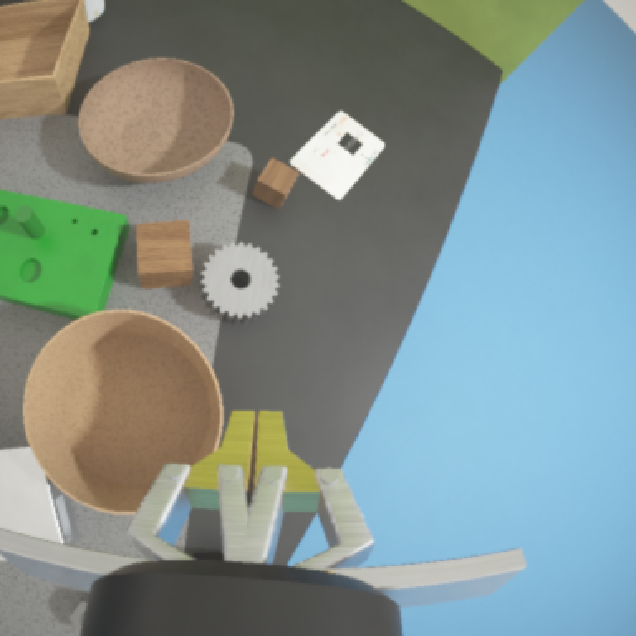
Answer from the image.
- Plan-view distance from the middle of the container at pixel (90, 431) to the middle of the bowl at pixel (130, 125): 22 cm
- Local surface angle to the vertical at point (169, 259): 90°
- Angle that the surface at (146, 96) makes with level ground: 30°
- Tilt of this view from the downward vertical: 21°
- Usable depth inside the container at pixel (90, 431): 6 cm
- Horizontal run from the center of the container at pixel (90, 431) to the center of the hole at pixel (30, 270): 12 cm
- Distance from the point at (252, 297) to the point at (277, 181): 9 cm
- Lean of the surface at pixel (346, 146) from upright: 90°
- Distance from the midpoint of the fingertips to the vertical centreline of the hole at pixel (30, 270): 16 cm
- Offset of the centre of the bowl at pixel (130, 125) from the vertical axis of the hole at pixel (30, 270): 15 cm
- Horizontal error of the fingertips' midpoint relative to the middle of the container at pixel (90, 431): 6 cm
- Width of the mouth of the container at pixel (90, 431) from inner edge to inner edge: 11 cm
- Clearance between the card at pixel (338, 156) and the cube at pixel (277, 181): 2 cm
